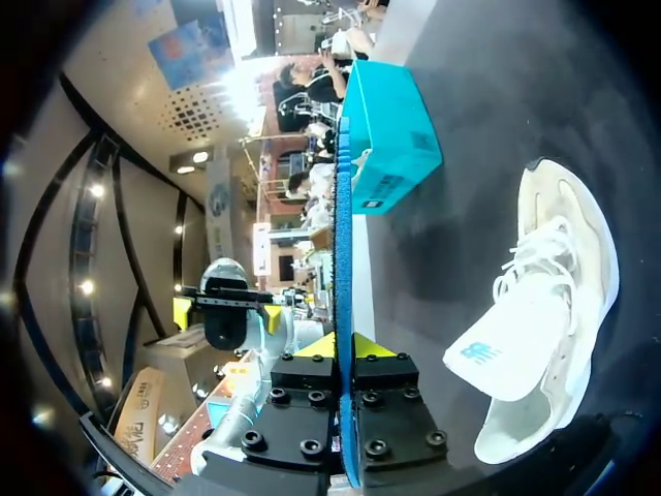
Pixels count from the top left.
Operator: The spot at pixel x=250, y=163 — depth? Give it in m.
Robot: ~5.851 m
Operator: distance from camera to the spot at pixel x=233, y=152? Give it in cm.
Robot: ~555.8 cm
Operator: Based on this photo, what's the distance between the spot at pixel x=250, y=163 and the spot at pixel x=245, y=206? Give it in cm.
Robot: ~146.3 cm
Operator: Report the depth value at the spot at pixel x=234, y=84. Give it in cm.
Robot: ~407.3 cm
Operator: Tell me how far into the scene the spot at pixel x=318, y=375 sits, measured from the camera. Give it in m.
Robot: ~0.066 m
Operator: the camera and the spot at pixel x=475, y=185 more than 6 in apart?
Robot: Yes
